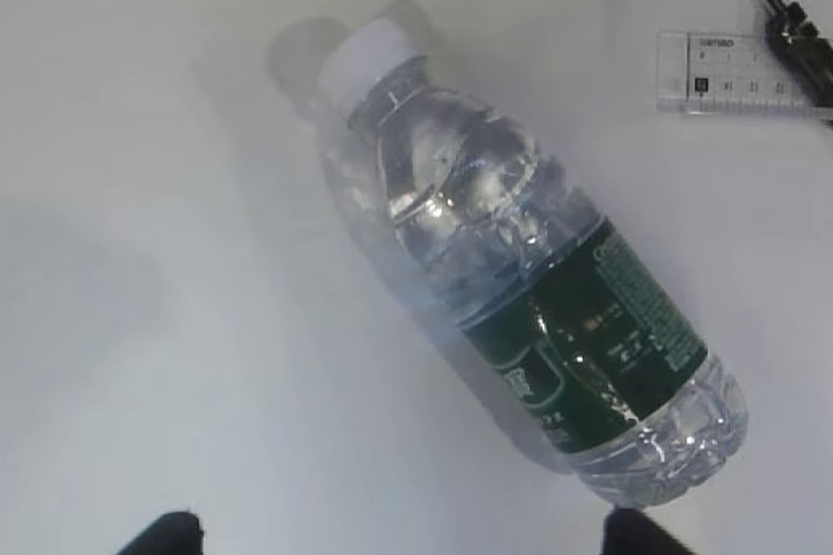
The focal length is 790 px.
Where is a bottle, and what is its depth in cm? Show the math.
Pixel: (530, 305)
Edges: (346, 40), (700, 482)
Apparent span = √((700 − 346)² + (482 − 40)²) = 566 px
True span ≈ 17.5 cm
Distance from the camera = focal length × true span ÷ apparent span = 790 × 17.5 ÷ 566 = 24.4 cm
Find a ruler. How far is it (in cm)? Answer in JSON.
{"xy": [771, 71], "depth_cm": 29.6}
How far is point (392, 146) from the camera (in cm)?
24.7
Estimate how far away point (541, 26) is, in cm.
29.1
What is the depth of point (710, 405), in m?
0.245
